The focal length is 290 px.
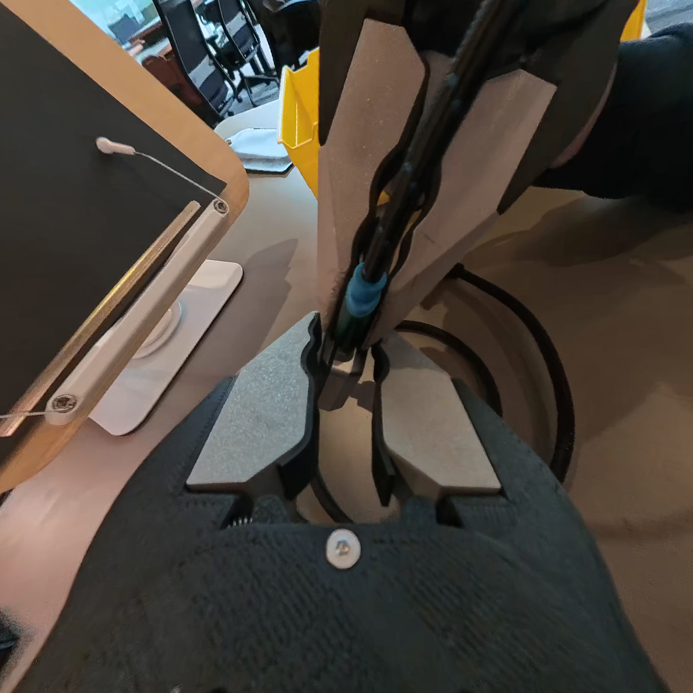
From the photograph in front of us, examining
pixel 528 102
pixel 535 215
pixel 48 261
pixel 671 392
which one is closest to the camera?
pixel 528 102

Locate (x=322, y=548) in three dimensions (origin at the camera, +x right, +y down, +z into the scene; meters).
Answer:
(-0.004, 0.035, 0.050)

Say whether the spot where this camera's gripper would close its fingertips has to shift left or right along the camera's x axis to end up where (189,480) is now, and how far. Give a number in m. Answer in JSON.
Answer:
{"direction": "left", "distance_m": 0.034}

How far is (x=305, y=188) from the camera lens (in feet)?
1.336

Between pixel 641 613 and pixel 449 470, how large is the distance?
146 mm

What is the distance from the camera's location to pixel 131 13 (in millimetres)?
4095

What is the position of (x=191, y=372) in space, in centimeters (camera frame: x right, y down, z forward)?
(-16.0, 2.7, 29.9)

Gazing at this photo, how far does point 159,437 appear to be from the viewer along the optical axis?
0.269 m

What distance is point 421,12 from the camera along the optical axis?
0.298 feet

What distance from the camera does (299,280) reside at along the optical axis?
31.4 cm

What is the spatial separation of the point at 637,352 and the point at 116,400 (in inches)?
17.52

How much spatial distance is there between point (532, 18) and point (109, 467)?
39.4 cm

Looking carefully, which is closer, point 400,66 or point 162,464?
point 162,464

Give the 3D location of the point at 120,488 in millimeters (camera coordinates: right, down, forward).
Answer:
(-198, 125, 255)

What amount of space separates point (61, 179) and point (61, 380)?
0.480 feet

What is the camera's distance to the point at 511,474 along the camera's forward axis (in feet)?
0.216

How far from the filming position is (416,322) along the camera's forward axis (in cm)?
23.0

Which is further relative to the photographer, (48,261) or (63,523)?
(63,523)

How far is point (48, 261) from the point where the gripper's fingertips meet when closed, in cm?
21.6

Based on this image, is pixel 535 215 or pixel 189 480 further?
pixel 535 215

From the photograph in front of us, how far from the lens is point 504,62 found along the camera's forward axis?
0.092 metres

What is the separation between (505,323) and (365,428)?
0.126m

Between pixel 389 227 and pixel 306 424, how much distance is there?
55 mm

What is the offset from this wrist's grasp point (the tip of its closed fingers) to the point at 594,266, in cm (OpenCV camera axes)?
(17.8, -4.2, 5.6)

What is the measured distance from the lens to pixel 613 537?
13.9 cm

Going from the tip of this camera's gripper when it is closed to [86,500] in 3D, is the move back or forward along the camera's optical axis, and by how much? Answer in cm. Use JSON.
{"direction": "forward", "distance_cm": 10.8}

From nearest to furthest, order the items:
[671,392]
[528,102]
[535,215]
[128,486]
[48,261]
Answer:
1. [128,486]
2. [528,102]
3. [671,392]
4. [48,261]
5. [535,215]
